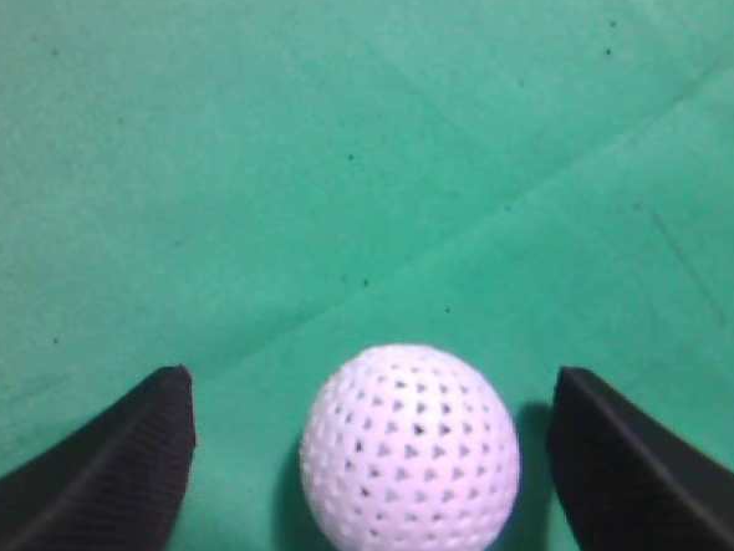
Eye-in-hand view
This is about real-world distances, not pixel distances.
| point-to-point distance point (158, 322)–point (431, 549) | 8.1 centimeters |
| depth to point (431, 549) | 10.0 centimeters |
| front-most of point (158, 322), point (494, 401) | Point (494, 401) |
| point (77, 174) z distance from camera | 14.4 centimeters |
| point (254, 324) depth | 14.5 centimeters |
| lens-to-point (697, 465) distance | 8.6 centimeters |
